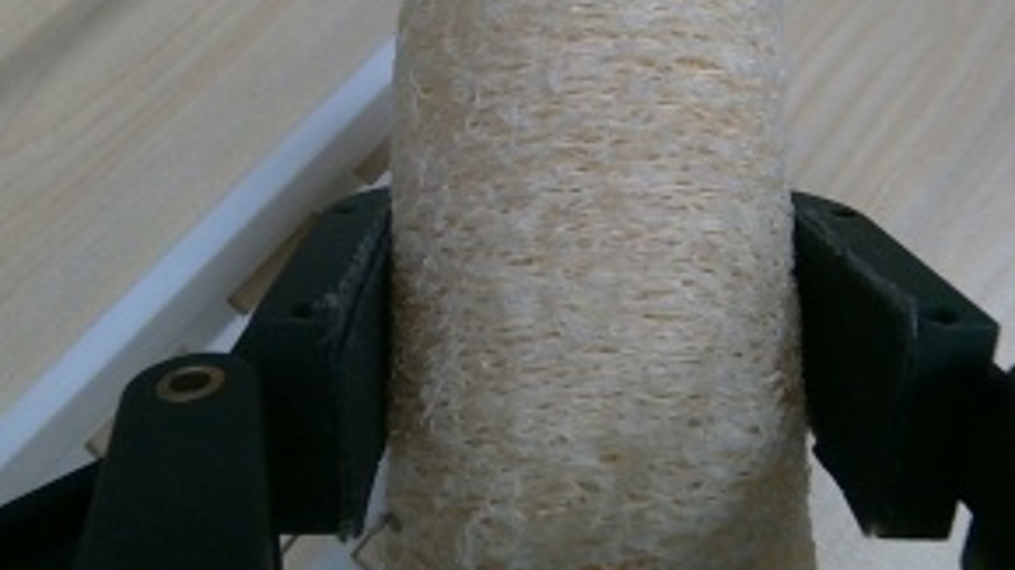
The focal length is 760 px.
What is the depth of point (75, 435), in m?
0.120
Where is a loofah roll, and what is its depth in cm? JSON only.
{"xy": [596, 417], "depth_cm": 6.3}
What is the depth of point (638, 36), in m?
0.068
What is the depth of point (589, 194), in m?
0.066
